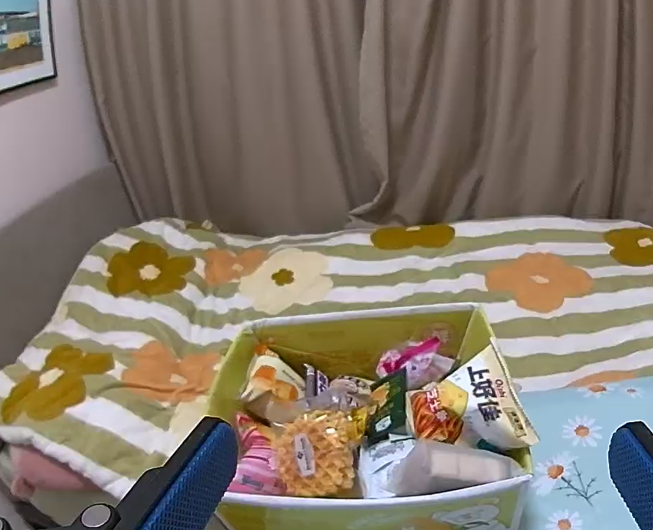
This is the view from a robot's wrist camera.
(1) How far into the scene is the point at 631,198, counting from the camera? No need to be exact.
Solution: 1.4 m
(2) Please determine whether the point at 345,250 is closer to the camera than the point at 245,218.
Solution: Yes
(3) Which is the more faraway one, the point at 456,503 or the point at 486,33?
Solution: The point at 486,33
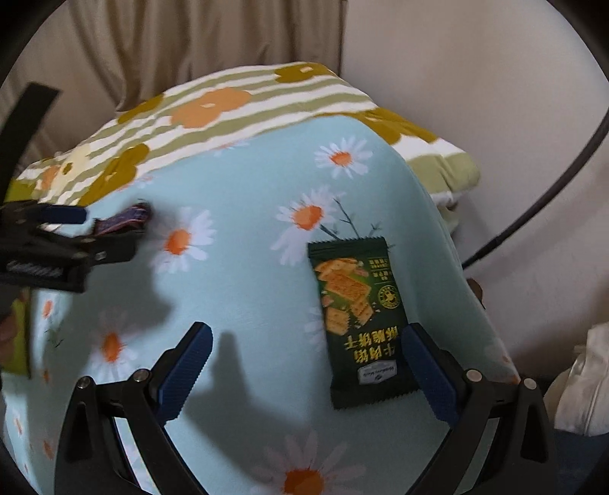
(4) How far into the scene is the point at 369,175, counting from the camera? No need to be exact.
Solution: 0.2 m
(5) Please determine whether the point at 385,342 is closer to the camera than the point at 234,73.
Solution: Yes
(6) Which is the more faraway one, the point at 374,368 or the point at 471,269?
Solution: The point at 471,269
